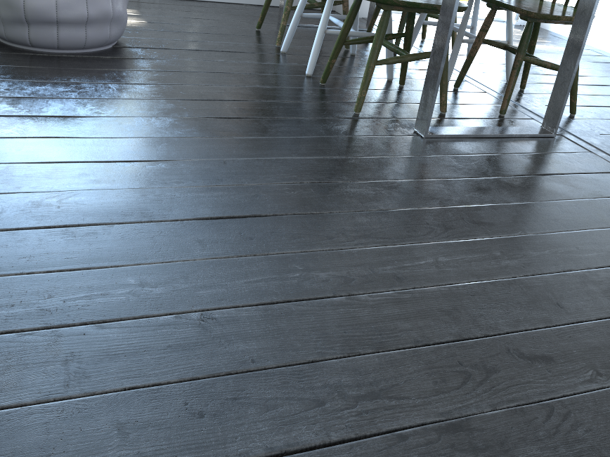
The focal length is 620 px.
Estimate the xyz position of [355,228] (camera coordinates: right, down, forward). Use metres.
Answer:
(0.13, 0.00, 1.58)

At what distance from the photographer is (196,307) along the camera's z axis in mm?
1224

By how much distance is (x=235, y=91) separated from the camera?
2.40 m

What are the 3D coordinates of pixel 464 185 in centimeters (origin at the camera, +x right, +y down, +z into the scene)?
(49, -13, 191)

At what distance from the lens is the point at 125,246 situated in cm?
137

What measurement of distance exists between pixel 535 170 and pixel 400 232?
2.52 ft

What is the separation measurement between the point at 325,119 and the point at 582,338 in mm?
1246

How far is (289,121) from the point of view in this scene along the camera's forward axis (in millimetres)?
2200

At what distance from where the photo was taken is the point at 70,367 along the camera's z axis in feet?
3.44

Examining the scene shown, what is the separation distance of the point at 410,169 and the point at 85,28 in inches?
59.5

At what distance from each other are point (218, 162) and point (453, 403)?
3.29 feet

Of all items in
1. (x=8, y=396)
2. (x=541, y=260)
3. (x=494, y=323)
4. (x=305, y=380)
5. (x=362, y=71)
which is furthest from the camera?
(x=362, y=71)

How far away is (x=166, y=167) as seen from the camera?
5.69ft

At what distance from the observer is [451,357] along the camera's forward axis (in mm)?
1198

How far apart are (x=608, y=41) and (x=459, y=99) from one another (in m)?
2.26

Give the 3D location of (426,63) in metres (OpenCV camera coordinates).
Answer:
(0.65, -0.88, 3.25)

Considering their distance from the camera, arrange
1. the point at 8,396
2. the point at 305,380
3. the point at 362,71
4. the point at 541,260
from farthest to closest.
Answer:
the point at 362,71 > the point at 541,260 > the point at 305,380 > the point at 8,396

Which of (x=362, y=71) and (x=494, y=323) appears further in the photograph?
(x=362, y=71)

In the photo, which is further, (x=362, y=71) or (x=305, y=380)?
(x=362, y=71)

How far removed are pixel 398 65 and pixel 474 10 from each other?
551 millimetres

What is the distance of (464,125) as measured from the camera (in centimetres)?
242

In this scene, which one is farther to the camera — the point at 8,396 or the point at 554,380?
the point at 554,380

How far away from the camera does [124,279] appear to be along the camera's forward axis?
4.16 ft
